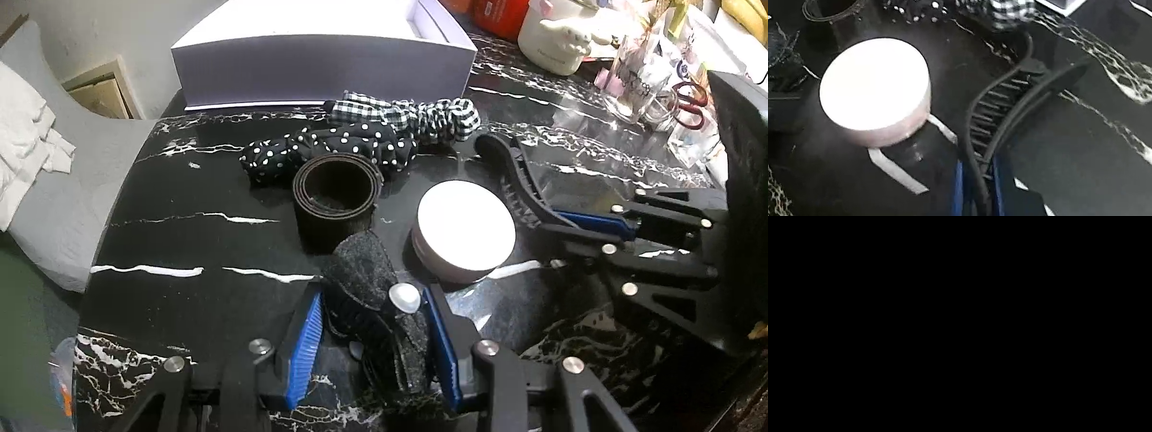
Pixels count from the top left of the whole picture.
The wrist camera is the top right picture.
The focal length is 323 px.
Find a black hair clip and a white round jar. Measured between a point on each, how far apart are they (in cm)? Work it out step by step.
Black hair clip: at (1015, 100), depth: about 14.5 cm
White round jar: at (874, 85), depth: about 13.4 cm
Gap in the image plane: about 6.2 cm
Depth gap = 14.5 - 13.4 = 1.1 cm
Distance = sqrt(gap in the image plane^2 + depth gap^2) = sqrt(6.2^2 + 1.1^2) = 6.3 cm
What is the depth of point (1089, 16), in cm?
19.1
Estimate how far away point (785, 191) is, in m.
0.12
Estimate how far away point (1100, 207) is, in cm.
12.0
